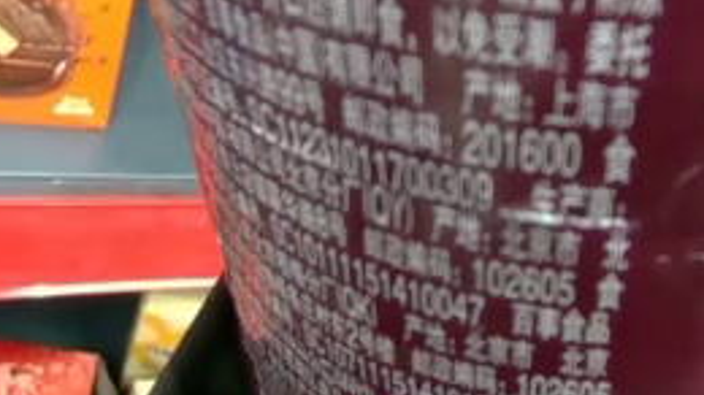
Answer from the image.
farther from camera: point (177, 209) or point (518, 363)? Answer: point (177, 209)
Depth reading at point (41, 361), in millimetres? Digits only. Answer: 606
the depth at point (504, 250), in millimetres? Digits only. Answer: 52
How far back from the lens is point (96, 106), in millimetres? Digits only. Answer: 362
i need the depth for point (101, 25)
Use millimetres. Digits only. Answer: 336
I'd like the distance from the camera to point (578, 372). Use millimetres. Digits only. Answer: 56
What's the distance between point (101, 25) and point (504, 250), in millimetres? Digits only. Answer: 308
